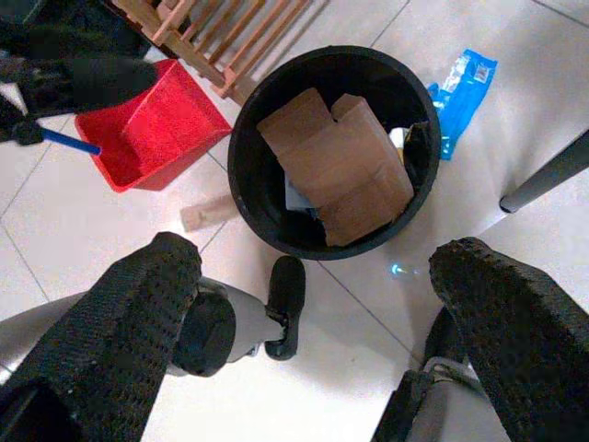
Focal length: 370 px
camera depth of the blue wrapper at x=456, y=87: 0.604 metres.
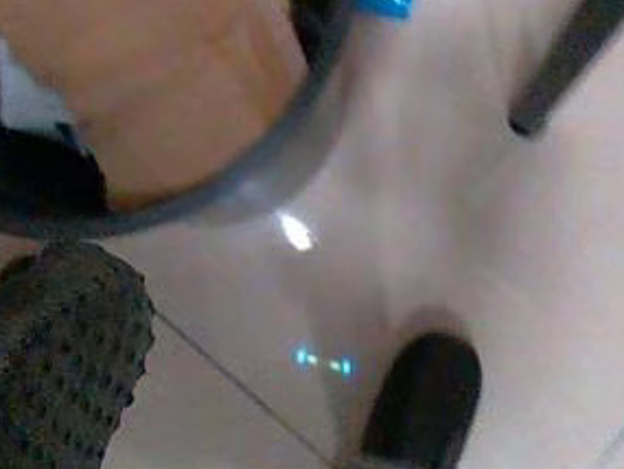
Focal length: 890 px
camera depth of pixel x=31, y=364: 0.078 metres.
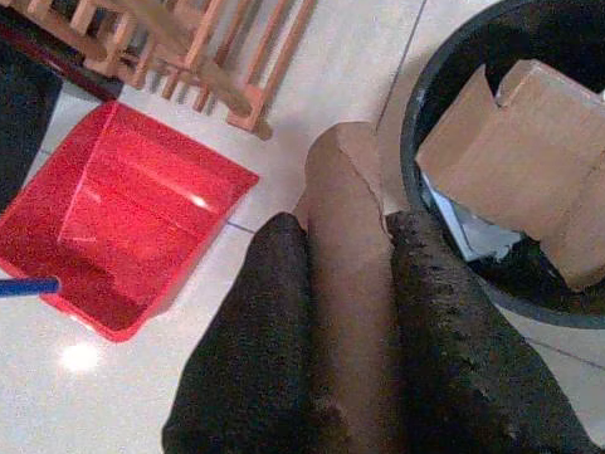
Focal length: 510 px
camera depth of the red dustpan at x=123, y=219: 0.728 metres.
